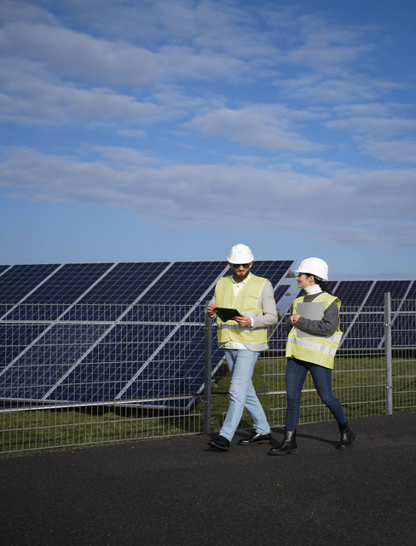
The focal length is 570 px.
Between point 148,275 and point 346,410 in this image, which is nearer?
point 346,410

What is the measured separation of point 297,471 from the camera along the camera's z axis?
5648mm

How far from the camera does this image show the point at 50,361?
8148 mm

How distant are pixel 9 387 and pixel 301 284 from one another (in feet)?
13.5

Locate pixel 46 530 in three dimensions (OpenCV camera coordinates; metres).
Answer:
(-1.16, 1.85, 4.07)

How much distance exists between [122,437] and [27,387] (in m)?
1.54

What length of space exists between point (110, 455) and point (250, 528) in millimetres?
2596

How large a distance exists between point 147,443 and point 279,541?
3.25 meters

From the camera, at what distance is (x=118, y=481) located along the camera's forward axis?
529 cm

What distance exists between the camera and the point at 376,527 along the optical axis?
414cm

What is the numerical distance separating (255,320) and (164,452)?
1821 mm

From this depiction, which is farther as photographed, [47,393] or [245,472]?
[47,393]

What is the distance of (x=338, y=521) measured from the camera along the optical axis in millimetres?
4254

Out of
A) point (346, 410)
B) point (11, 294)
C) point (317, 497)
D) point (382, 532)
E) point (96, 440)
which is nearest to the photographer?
point (382, 532)

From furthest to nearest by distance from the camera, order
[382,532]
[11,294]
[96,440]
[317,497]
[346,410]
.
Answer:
[11,294] → [346,410] → [96,440] → [317,497] → [382,532]

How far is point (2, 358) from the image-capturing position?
838cm

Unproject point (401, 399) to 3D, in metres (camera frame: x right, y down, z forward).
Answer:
(3.51, 2.28, 10.23)

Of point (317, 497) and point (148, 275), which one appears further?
point (148, 275)

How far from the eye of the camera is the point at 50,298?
1194 centimetres

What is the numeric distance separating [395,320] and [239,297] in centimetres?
630

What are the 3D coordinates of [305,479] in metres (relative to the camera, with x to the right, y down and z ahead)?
(0.93, 1.96, 5.38)

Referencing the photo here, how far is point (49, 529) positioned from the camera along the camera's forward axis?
13.4 feet

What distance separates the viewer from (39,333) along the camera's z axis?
26.7 ft
